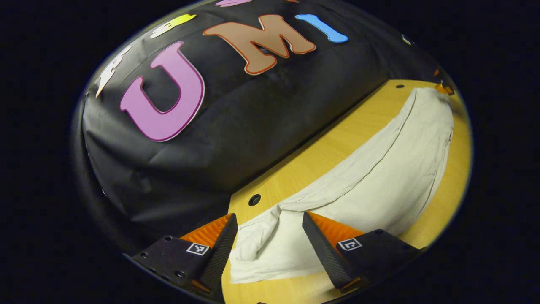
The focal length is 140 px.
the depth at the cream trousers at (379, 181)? Close to 0.184 m.
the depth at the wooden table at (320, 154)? Close to 0.399 m.
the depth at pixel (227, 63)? Close to 0.278 m.
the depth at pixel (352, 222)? Close to 0.167 m.
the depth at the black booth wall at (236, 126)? Close to 0.374 m.
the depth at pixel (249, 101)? Close to 0.349 m.
